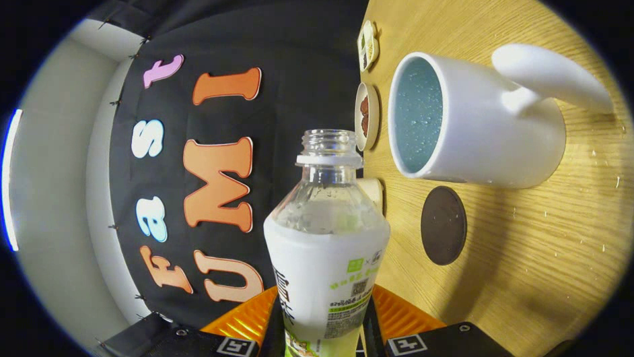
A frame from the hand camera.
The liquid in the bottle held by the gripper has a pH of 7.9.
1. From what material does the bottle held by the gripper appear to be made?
The bottle appears to be made of clear plastic.
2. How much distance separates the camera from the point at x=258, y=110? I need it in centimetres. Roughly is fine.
72
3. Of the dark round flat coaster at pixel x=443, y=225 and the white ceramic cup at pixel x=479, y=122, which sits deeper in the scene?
dark round flat coaster
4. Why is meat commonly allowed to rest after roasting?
Resting allows the juices to redistribute, so that the meat remains moist when it is carved.
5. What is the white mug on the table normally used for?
It is normally used for drinking beverages such as coffee or tea.
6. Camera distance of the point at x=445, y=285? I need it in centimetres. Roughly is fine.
18
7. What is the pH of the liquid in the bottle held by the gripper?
A pH of 7.9.
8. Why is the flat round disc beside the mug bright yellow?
The flat round disc beside the mug is not bright yellow; it is dark in colour.
